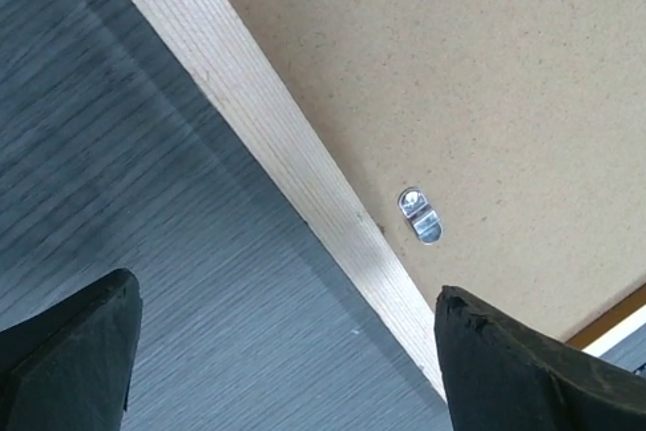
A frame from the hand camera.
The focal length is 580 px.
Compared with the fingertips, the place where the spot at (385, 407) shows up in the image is lower.
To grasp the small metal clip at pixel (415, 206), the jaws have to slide right.
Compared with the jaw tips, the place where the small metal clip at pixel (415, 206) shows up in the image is higher.
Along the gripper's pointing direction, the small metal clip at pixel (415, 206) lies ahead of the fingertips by 3 cm.
